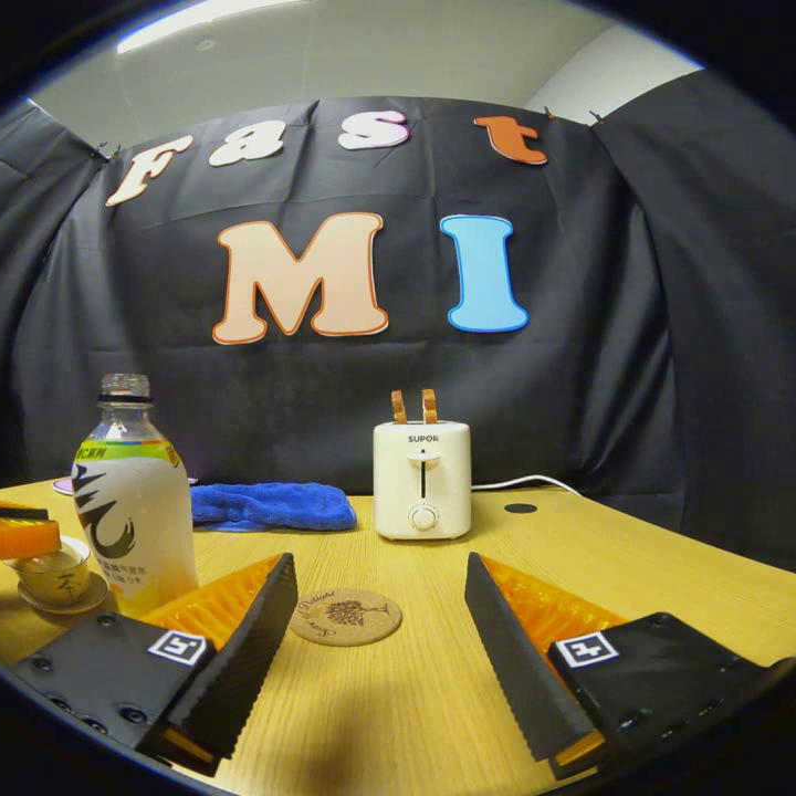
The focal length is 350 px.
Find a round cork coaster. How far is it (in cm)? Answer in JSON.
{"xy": [347, 617], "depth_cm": 28.7}
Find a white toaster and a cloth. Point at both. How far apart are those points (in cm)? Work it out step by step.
White toaster: at (420, 449), depth ≈ 50.9 cm
Cloth: at (234, 506), depth ≈ 55.7 cm
Difference across the image ≈ 34.2 cm
Depth difference = 55.7 - 50.9 = 4.8 cm
Total distance = √(difference across the image² + depth difference²) = √(34.2² + 4.8²) = 34.5 cm
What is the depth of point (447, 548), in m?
0.480
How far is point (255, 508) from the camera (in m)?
0.554
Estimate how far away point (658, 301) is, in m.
0.819
